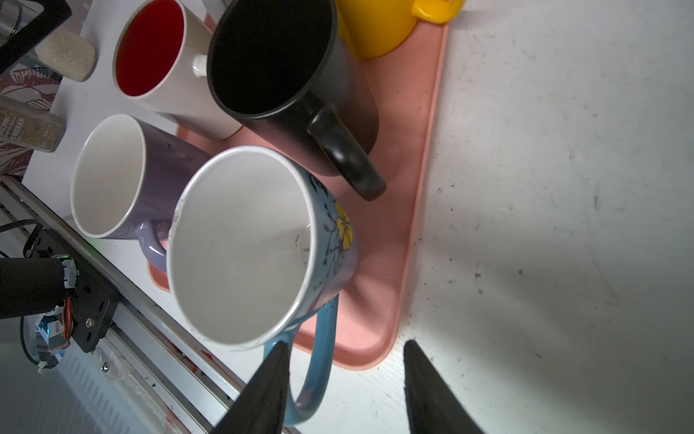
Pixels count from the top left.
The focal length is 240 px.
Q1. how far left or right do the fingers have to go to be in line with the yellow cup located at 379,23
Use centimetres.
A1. right by 2.6

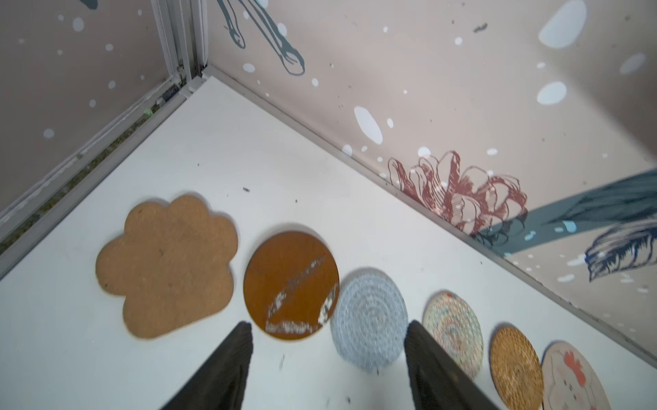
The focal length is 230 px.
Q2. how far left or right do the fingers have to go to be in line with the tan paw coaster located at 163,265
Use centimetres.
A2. left by 15.7

